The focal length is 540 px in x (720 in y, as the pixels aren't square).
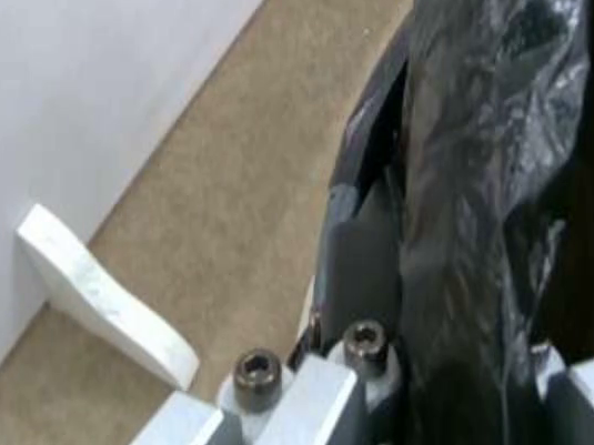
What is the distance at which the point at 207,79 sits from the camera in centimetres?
62.7

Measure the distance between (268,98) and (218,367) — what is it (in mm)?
241

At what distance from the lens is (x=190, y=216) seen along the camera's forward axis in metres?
0.56

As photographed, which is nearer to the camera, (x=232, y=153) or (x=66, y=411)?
(x=66, y=411)

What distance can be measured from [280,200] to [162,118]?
0.13m

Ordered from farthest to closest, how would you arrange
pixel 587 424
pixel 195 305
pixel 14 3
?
1. pixel 195 305
2. pixel 14 3
3. pixel 587 424

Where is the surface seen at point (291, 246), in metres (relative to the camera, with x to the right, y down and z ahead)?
(-0.004, 0.019, 0.554)

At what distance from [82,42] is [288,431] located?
0.41 metres

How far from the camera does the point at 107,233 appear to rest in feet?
1.80

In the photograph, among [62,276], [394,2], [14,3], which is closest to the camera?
[14,3]

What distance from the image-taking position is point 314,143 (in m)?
0.60

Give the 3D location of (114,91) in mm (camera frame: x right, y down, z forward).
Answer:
(-154, -84, 482)

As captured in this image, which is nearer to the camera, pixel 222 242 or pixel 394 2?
pixel 222 242

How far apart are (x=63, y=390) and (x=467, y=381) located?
18.72 inches

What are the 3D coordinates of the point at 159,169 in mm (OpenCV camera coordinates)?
(-140, -42, 581)

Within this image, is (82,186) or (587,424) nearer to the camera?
(587,424)

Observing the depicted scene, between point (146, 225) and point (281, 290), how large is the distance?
14.3 cm

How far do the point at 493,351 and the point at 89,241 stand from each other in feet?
1.69

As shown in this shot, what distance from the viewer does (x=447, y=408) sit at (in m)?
0.09

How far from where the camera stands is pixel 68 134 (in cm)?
45.2

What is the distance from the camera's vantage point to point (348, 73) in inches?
25.49

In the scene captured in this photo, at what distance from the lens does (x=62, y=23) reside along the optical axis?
0.41 meters

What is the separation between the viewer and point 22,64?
38.7 cm
